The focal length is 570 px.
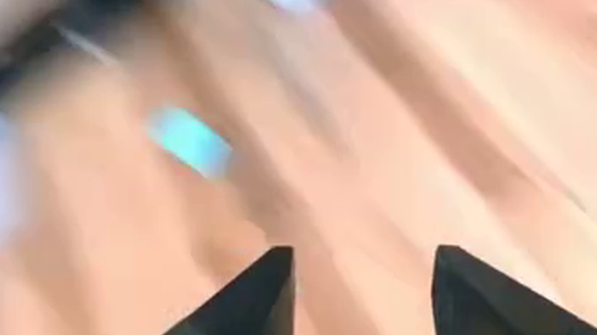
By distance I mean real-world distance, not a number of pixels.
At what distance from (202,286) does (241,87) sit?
0.521 ft

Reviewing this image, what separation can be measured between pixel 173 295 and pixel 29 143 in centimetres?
23.5

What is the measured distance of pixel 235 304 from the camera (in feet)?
0.262

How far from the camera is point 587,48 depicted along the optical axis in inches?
13.80

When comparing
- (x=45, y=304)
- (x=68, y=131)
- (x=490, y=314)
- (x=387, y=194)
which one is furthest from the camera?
(x=68, y=131)

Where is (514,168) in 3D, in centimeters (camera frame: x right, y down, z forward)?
(12.9, 0.1, 33.8)

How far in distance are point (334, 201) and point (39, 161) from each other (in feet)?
0.953

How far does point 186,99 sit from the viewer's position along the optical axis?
47.3 cm

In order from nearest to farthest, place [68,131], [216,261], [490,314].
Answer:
[490,314] < [216,261] < [68,131]

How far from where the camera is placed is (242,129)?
43.6cm

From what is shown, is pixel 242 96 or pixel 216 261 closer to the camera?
pixel 216 261

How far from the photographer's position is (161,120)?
1.558ft

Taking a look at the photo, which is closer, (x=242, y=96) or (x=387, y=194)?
(x=387, y=194)

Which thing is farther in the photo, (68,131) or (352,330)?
(68,131)

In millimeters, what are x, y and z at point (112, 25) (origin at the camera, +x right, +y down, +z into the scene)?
(-179, -136, 555)

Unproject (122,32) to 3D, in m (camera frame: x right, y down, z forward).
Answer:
(-0.165, -0.127, 0.544)

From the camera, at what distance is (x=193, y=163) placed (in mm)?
441

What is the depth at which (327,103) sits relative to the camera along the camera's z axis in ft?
1.358

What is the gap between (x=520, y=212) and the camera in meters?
0.327

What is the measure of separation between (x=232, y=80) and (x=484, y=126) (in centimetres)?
20.3

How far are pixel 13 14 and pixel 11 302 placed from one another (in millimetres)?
308

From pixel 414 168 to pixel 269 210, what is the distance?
0.103 meters

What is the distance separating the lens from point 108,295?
16.61 inches
